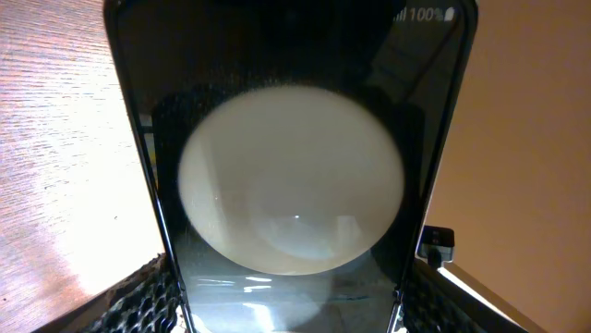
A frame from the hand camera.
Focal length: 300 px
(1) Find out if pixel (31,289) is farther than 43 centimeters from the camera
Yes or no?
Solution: no
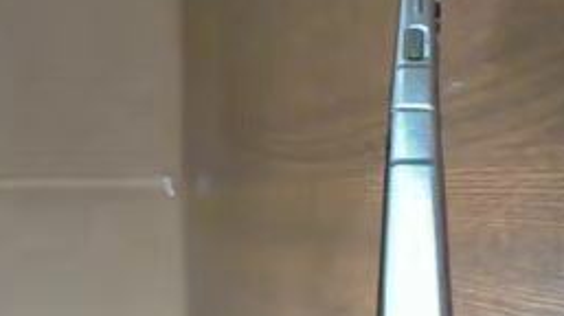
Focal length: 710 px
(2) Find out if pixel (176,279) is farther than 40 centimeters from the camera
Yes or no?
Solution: yes
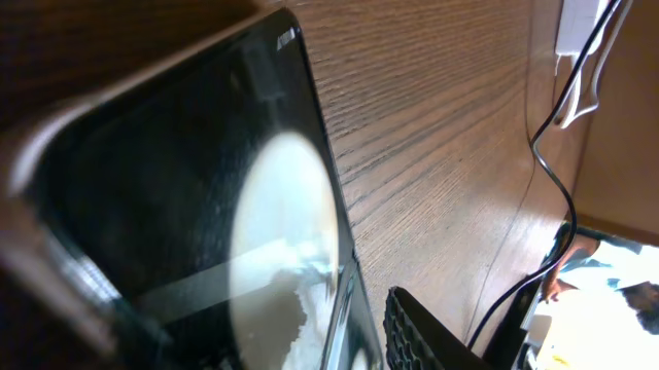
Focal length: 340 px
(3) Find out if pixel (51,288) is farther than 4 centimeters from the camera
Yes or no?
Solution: yes
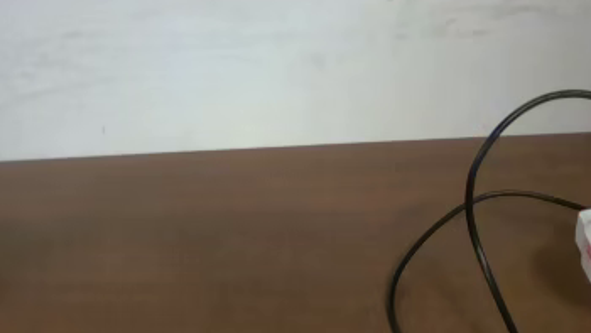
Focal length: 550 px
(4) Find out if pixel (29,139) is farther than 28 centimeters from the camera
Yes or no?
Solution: yes
